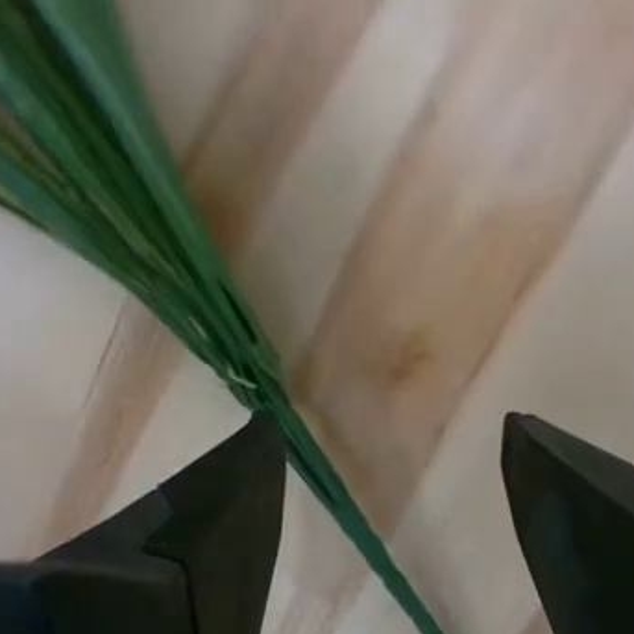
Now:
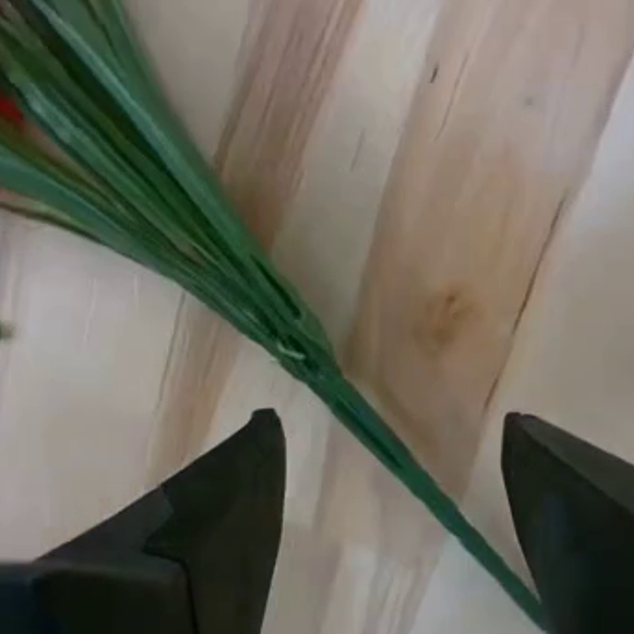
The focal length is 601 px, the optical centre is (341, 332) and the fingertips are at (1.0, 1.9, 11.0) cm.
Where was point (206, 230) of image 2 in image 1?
[168, 238]
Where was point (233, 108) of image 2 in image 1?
[216, 103]
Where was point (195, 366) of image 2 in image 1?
[131, 371]
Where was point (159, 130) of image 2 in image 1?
[128, 115]
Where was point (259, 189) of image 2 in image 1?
[230, 196]
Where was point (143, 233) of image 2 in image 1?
[94, 227]
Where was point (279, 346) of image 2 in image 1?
[230, 371]
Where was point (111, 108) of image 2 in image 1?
[77, 82]
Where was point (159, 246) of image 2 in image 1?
[111, 245]
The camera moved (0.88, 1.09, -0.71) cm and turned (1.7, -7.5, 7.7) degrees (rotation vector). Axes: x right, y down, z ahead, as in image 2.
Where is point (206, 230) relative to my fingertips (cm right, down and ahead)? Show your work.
Match in image 1: (168, 238)
Lens distortion: small
With the camera's turn undone = (168, 238) rotated by (-1.7, 7.5, -7.7) degrees = (241, 277)
Parallax in y = 277 - 230 = 47 px
Pixels from centre = 277 - 332 = -55 px
Depth = (focal length · move down - pixels from centre · move ahead) / parallax = (601 · 1.09 - (-55) · (-0.71)) / 47 = (655.09 - 39.05) / 47 = 616.04 / 47 = 13.1 cm
Right of the camera = (x - centre x) · depth / focal length = (206 - 341) · 13.1 / 601 = -2.9 cm
Down from the camera = (y - centre y) · depth / focal length = (230 - 332) · 13.1 / 601 = -2.2 cm
From the fingertips = (right, down, depth) - fingertips = (-2.9, -2.2, 13.1) - (1.0, 1.9, 11.0) = (-3.9, -4.1, 2.1) cm
Would closing now pinch that exact spot? no
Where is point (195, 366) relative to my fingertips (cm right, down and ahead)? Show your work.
Match in image 1: (131, 371)
Lens distortion: small
With the camera's turn undone = (131, 371) rotated by (-1.7, 7.5, -7.7) degrees = (223, 409)
Parallax in y = 409 - 366 = 43 px
Pixels from centre = 409 - 332 = 77 px
Depth = (focal length · move down - pixels from centre · move ahead) / parallax = (601 · 1.09 - 77 · (-0.71)) / 43 = (655.09 - (-54.67)) / 43 = 709.76 / 43 = 16.5 cm
Right of the camera = (x - centre x) · depth / focal length = (195 - 341) · 16.5 / 601 = -4.0 cm
Down from the camera = (y - centre y) · depth / focal length = (366 - 332) · 16.5 / 601 = 0.9 cm
From the fingertips = (right, down, depth) - fingertips = (-4.0, 0.9, 16.5) - (1.0, 1.9, 11.0) = (-5.0, -1.0, 5.5) cm
Would closing now pinch that exact spot? no
